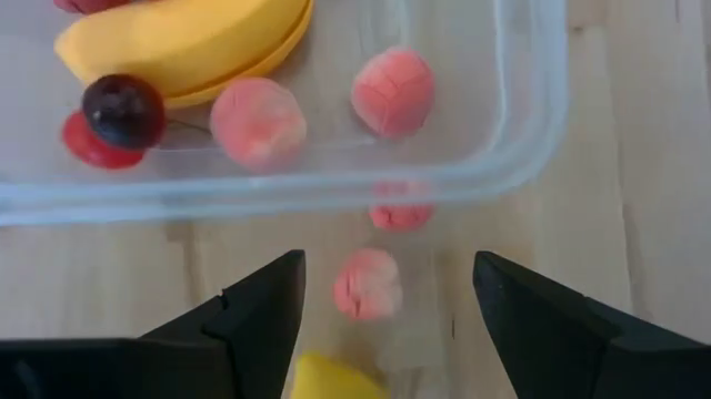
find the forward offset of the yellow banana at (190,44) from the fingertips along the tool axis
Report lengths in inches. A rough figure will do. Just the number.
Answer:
1
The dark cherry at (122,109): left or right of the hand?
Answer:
left
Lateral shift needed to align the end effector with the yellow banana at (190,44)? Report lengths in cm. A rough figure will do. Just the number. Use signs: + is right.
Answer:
-6
